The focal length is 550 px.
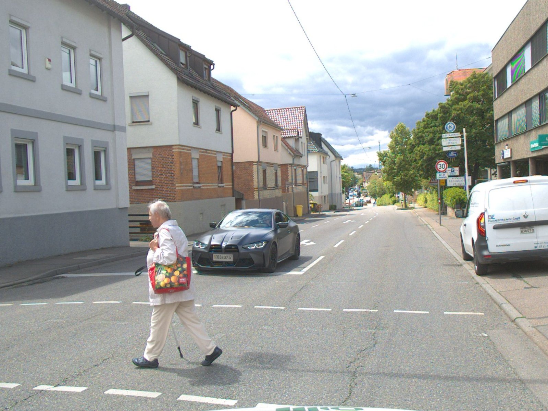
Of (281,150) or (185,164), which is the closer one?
(185,164)

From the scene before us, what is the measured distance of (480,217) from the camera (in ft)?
34.8

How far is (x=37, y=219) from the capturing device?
644 inches

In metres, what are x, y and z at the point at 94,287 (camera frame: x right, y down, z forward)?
(-3.67, 1.60, 11.43)

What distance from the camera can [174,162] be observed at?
27.3 m

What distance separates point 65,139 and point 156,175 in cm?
974

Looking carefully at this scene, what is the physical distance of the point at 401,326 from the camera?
22.7 ft

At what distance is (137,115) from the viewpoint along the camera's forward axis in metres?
27.7

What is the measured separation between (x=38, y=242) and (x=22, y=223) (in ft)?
2.87

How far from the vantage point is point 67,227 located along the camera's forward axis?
17795 mm

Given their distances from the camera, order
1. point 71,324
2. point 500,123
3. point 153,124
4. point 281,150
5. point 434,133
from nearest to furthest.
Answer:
1. point 71,324
2. point 153,124
3. point 500,123
4. point 434,133
5. point 281,150

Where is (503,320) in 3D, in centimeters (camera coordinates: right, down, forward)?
(299, 142, 711)

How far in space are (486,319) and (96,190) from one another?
15448mm

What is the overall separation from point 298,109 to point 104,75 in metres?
42.2

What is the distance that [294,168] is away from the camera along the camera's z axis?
56.3 metres

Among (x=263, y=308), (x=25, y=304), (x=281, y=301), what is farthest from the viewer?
(x=25, y=304)

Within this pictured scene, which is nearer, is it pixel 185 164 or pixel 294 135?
pixel 185 164

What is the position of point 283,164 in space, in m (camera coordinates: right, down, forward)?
(0.95, -3.93, 55.11)

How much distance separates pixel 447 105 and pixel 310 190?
22756mm

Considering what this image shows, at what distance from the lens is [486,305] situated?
8.13 m

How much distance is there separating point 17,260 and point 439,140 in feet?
114

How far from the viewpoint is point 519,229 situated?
1020cm

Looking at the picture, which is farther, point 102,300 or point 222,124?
point 222,124
